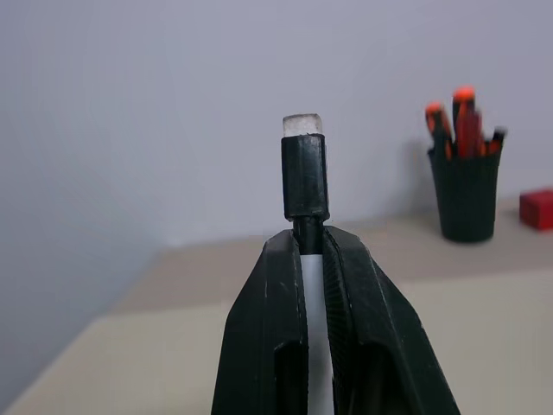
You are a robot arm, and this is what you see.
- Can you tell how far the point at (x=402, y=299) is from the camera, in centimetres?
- 6.8cm.
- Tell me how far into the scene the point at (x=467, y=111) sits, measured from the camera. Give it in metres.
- 0.389m.
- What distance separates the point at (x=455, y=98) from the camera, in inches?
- 16.0in.
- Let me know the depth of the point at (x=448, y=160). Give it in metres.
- 0.411m.
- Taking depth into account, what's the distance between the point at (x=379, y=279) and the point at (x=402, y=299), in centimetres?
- 0.6cm.
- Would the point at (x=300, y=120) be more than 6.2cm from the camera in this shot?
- Yes.
